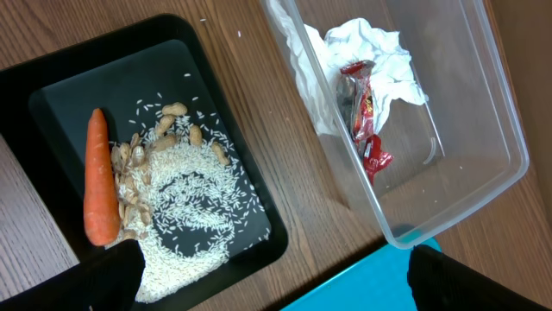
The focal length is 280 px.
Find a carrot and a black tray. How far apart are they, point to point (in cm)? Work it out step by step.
Carrot: at (102, 220), depth ~ 26.8 cm
Black tray: at (43, 142), depth ~ 27.3 cm
Gap in the image plane ~ 9.8 cm
Depth gap = 27.3 - 26.8 = 0.5 cm
Straight-line distance = sqrt(gap in the image plane**2 + depth gap**2) = sqrt(9.8**2 + 0.5**2) = 9.8 cm
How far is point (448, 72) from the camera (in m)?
0.338
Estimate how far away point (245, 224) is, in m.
0.327
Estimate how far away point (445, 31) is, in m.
0.318
